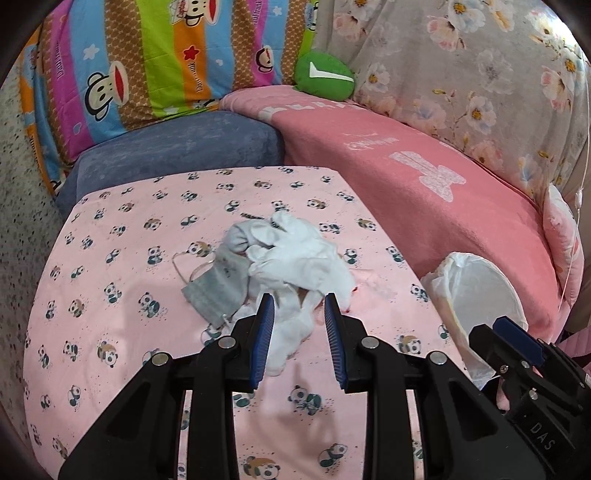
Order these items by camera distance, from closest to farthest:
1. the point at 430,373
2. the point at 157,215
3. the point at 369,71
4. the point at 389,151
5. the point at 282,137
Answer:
1. the point at 430,373
2. the point at 157,215
3. the point at 389,151
4. the point at 282,137
5. the point at 369,71

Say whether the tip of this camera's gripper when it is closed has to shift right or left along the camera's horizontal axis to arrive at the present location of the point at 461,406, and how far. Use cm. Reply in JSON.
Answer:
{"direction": "right", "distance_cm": 5.5}

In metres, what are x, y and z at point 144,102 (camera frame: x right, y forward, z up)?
(-0.586, 0.582, 0.526)

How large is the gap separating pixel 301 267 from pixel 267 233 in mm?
70

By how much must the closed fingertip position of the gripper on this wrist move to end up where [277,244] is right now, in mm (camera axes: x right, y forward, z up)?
(-26, 129, 32)

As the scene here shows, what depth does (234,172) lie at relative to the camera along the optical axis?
0.46 m

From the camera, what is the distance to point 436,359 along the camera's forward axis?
65 millimetres

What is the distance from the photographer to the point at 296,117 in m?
0.69

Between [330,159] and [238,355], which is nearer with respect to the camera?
[238,355]

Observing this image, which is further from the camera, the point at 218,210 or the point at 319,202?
the point at 319,202

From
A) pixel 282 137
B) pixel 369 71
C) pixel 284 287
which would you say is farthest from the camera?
pixel 369 71

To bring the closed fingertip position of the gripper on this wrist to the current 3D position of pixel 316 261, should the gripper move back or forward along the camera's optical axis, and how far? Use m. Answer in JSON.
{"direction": "forward", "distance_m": 0.120}

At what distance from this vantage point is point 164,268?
272 mm

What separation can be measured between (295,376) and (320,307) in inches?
3.49

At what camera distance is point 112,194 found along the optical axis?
36.9 centimetres

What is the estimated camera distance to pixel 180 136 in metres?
0.62

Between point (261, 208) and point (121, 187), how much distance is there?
0.35 meters

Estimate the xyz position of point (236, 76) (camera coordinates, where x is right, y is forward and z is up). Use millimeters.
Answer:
(-289, 795, 746)

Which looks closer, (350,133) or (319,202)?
(319,202)

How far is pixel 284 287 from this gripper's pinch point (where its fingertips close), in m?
0.10

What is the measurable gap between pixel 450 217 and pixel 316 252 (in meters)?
0.36

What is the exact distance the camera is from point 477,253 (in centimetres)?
39.6

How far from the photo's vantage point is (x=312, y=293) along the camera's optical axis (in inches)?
9.52

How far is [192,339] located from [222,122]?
789 millimetres

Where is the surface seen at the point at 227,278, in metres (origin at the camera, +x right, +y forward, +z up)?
(-0.088, 0.262, -0.044)

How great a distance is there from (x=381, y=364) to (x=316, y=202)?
0.37 metres

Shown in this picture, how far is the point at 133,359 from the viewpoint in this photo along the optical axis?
0.18 m
